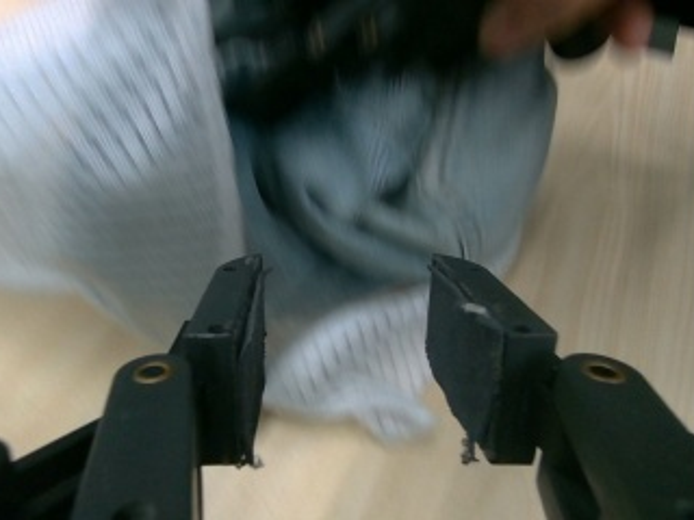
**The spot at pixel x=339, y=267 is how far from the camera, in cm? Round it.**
21 cm

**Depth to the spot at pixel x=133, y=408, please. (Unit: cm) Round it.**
6 cm

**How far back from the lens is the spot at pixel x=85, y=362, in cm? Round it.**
19 cm

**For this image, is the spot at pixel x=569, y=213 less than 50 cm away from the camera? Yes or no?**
Yes

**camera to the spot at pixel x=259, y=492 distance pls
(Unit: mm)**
170 mm

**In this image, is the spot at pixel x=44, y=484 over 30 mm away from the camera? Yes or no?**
Yes

